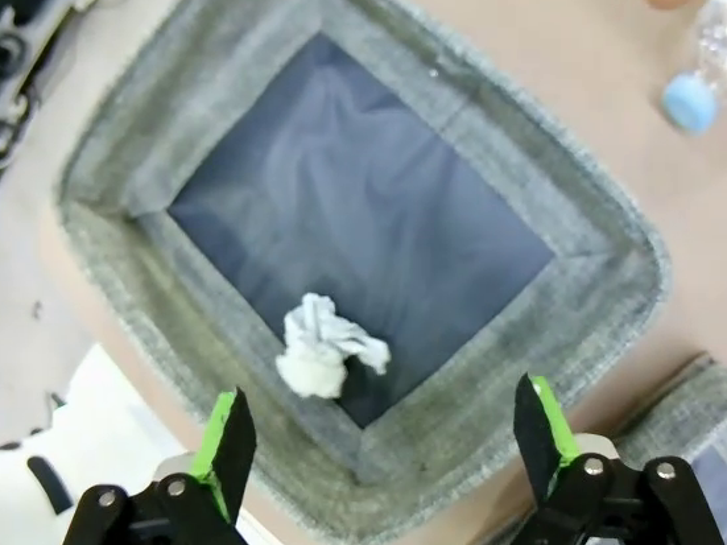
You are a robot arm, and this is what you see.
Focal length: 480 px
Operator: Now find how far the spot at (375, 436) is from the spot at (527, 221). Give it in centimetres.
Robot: 15.9 cm.
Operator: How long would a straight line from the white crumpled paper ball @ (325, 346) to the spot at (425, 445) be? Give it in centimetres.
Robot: 8.6 cm.
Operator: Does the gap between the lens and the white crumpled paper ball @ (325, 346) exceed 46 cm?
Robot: No.
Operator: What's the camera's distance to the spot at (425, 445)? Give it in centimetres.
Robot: 27.9 cm.
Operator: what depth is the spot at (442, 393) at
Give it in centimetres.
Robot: 28.1 cm.
